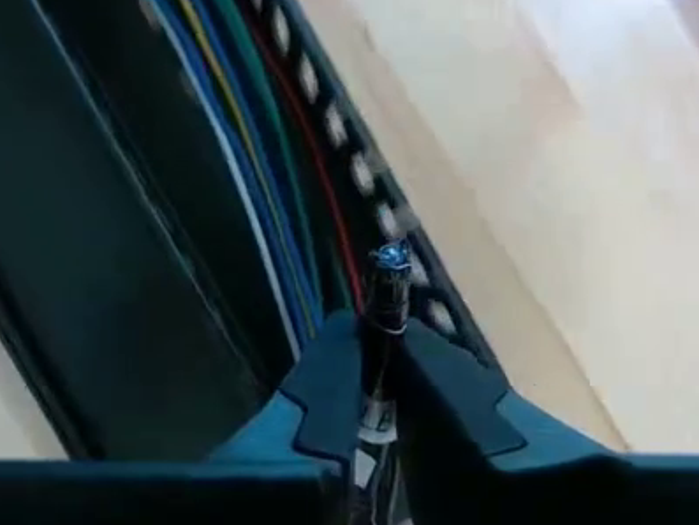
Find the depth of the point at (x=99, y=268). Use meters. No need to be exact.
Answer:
0.15 m
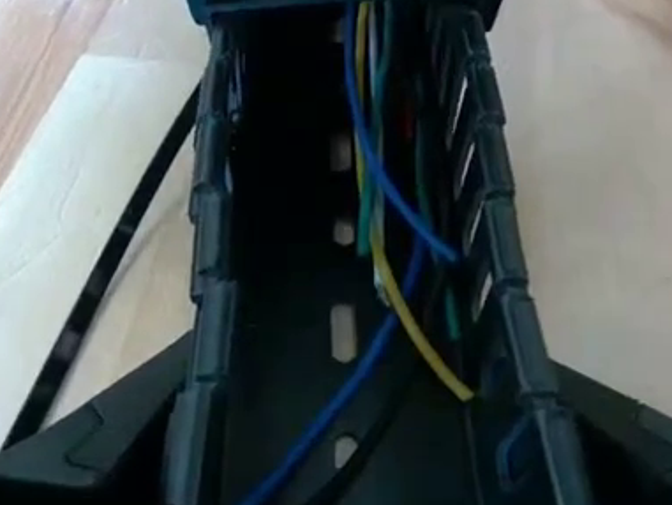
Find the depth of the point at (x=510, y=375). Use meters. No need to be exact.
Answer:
0.09 m
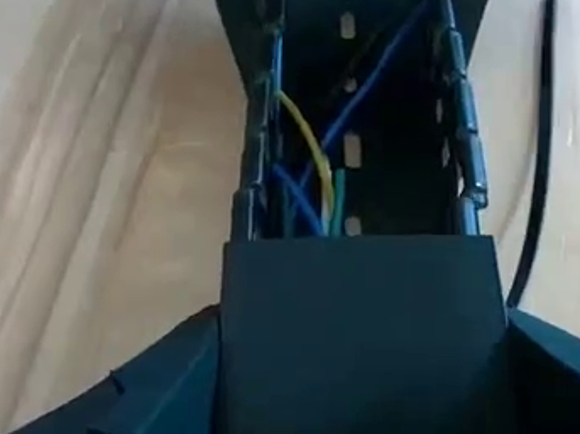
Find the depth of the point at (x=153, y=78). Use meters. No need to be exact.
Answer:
0.17 m
